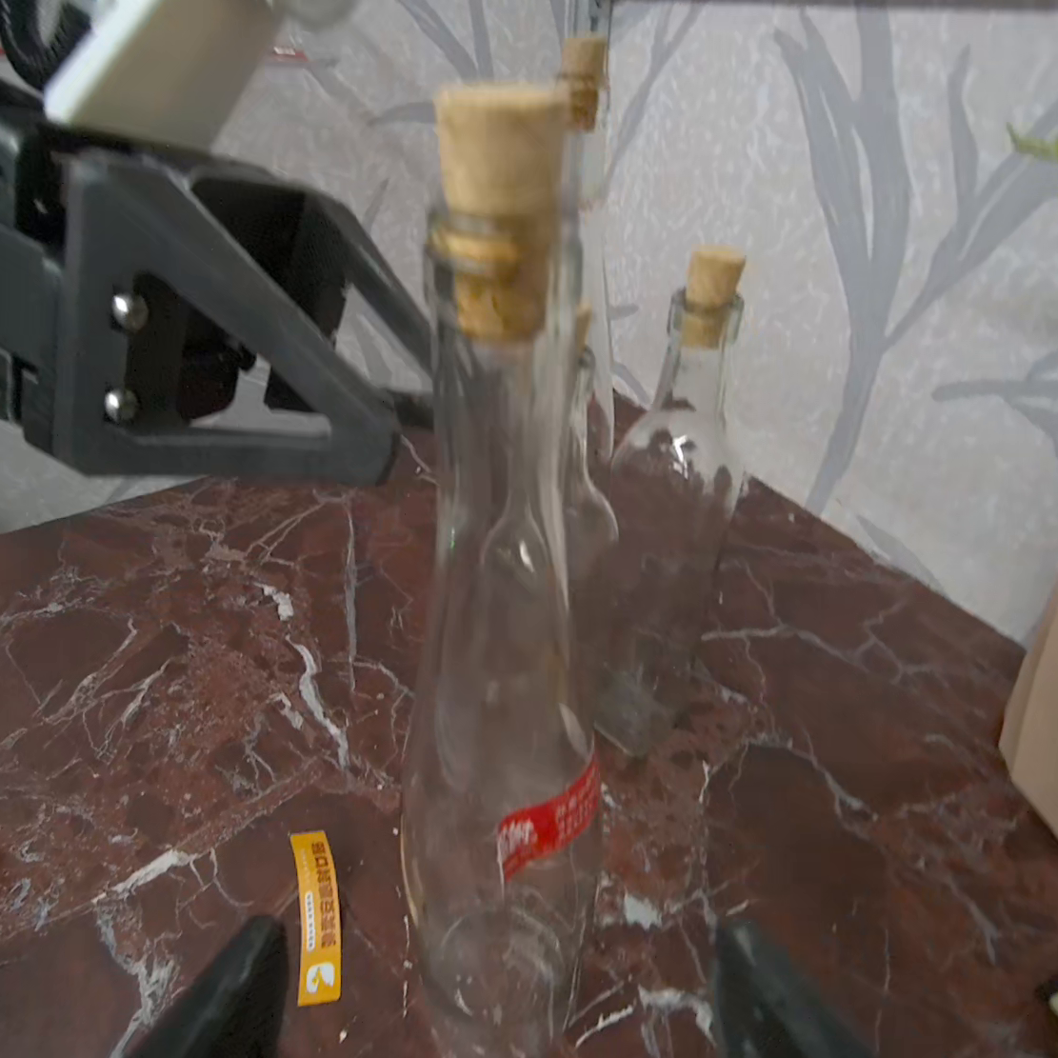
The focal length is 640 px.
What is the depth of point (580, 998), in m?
0.312
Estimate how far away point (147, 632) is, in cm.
49.6
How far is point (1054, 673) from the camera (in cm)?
35.1
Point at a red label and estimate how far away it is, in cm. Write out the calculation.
Location: (548, 812)
Opposite edges: (499, 856), (599, 788)
Apparent size = √((599 - 499)² + (856 - 788)²) = 121 px
True size ≈ 3.5 cm
Depth = focal length · true size / apparent size = 640 · 3.5 / 121 = 18.5 cm
